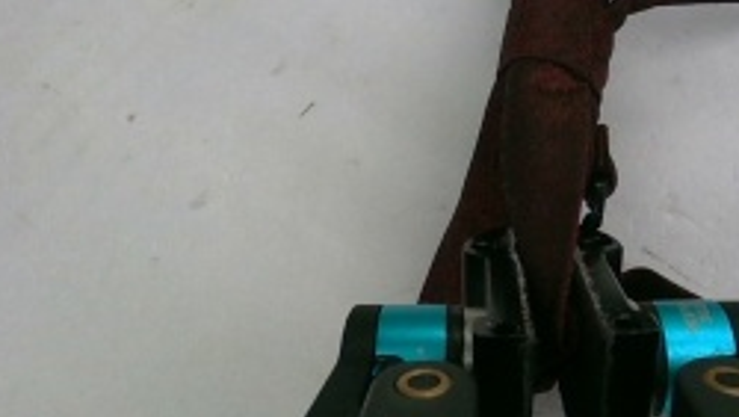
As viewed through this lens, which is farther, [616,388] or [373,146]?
[373,146]

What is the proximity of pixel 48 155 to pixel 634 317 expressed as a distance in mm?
148

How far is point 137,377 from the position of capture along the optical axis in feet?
0.455

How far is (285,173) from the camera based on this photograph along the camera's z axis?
152 mm

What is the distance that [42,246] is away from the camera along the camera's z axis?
0.520ft

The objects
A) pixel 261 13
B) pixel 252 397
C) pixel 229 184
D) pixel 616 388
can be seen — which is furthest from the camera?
pixel 261 13

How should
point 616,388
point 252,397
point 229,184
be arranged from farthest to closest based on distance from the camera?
point 229,184
point 252,397
point 616,388

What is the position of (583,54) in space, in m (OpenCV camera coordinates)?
(0.030, -0.022, 0.088)

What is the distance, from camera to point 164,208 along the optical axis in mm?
155

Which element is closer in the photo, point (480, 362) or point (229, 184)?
point (480, 362)

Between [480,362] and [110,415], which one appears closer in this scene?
[480,362]

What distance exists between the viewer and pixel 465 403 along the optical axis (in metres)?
0.061

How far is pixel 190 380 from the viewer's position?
0.136 metres

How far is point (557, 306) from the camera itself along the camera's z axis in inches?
3.35

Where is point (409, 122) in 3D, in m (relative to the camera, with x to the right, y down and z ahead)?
(0.010, -0.020, 0.151)

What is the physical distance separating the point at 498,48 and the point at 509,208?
75mm

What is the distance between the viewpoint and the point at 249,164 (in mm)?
155

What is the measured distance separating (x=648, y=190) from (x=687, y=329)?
0.066 meters

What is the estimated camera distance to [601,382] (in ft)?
0.233

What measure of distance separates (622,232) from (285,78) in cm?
8.9

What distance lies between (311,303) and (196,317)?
2.5cm

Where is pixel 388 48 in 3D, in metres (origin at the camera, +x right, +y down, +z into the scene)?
(0.005, -0.039, 0.161)
